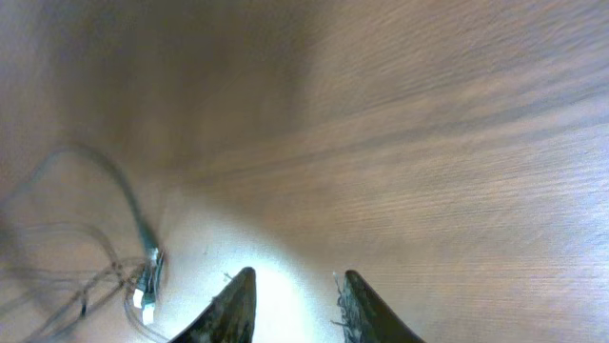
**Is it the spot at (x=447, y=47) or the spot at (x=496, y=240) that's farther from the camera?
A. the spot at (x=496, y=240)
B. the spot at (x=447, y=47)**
A. the spot at (x=496, y=240)

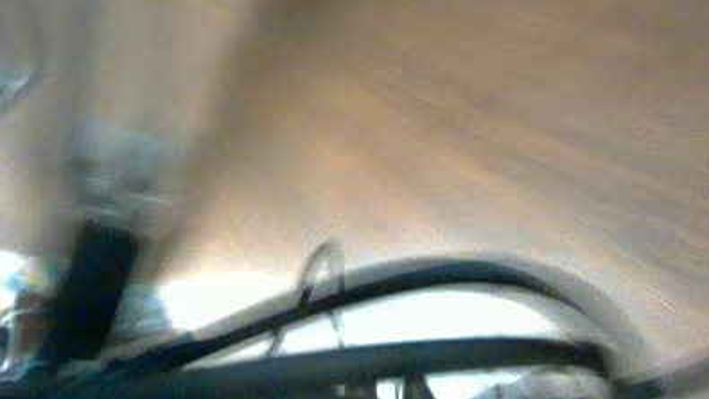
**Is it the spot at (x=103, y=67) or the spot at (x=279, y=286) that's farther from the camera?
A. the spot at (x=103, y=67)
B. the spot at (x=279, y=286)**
A. the spot at (x=103, y=67)

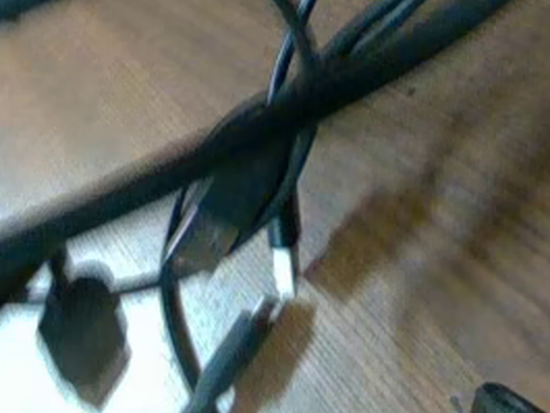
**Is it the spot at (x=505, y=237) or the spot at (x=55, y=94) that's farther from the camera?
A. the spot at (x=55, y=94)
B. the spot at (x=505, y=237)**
A. the spot at (x=55, y=94)

